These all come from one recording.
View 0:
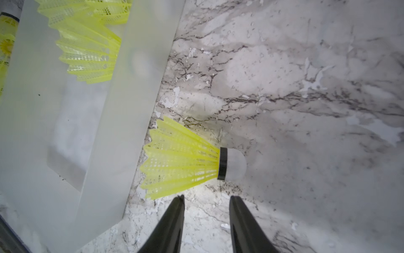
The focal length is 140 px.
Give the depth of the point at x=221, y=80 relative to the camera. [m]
0.140 meters.
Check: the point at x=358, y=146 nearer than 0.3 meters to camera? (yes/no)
Yes.
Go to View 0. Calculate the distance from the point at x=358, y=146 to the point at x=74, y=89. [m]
0.328 meters.
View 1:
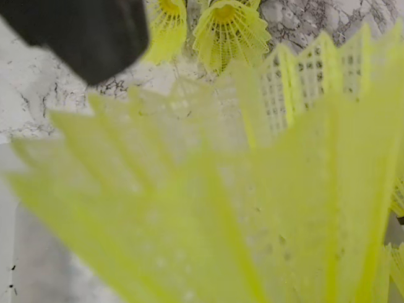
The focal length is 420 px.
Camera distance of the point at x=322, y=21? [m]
0.402 meters.
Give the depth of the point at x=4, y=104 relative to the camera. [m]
0.325 meters.
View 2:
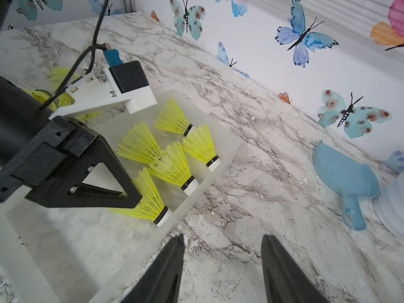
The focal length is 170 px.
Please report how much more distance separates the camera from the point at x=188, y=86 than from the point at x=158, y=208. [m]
0.230 meters.
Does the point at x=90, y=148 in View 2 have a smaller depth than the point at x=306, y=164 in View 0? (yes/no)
No.
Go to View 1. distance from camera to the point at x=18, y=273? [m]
0.268 meters.
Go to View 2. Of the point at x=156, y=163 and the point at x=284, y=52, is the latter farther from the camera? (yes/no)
Yes.
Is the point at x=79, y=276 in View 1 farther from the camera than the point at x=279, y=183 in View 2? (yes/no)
No.
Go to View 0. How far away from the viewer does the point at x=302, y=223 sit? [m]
0.114 meters.
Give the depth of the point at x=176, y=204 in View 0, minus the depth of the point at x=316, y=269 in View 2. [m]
-0.155 meters.
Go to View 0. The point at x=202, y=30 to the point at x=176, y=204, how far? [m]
0.153 meters.
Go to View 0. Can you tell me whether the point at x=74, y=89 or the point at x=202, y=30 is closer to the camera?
The point at x=202, y=30.
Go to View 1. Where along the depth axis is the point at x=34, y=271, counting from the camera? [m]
0.268 meters.
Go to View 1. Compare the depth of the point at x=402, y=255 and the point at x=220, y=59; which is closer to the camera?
The point at x=402, y=255.
